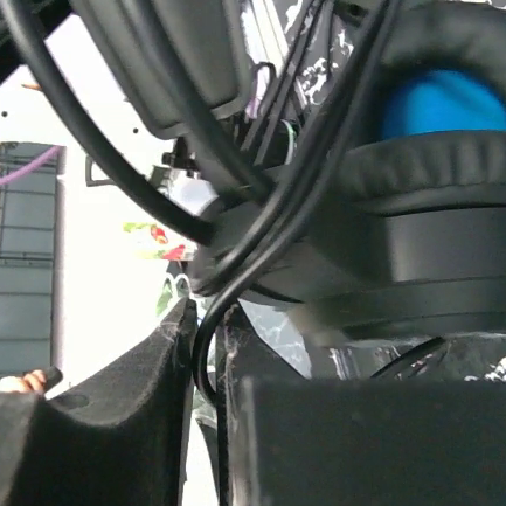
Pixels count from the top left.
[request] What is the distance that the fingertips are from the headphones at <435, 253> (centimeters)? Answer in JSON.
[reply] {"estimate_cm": 7}
